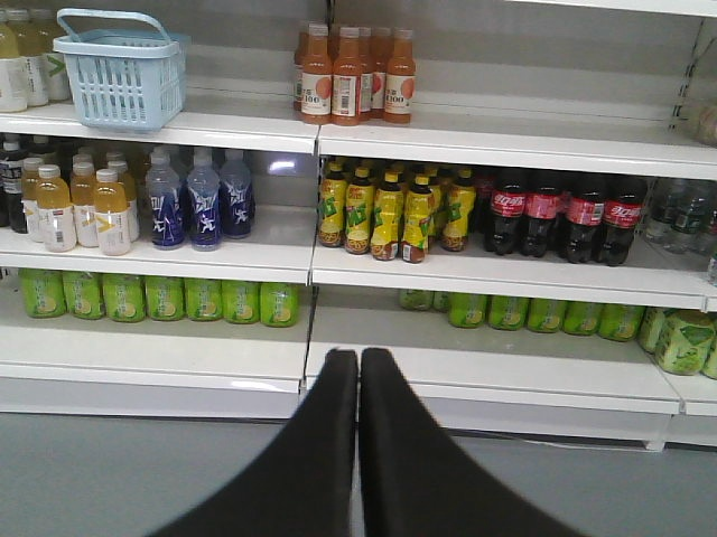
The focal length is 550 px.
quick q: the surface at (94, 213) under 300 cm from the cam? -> Yes
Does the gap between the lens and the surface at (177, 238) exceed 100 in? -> No
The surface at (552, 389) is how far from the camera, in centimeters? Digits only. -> 132.0
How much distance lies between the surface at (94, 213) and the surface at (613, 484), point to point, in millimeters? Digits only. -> 1307
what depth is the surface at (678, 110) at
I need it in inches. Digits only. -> 55.4
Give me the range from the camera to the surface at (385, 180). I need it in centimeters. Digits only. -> 122.9
